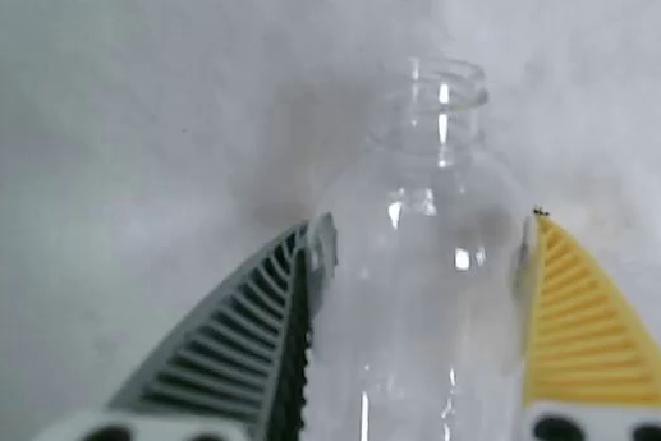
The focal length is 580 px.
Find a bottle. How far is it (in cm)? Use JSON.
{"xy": [417, 367], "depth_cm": 13.6}
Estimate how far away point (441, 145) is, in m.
0.130
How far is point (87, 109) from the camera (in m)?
0.128
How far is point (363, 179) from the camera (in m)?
0.130
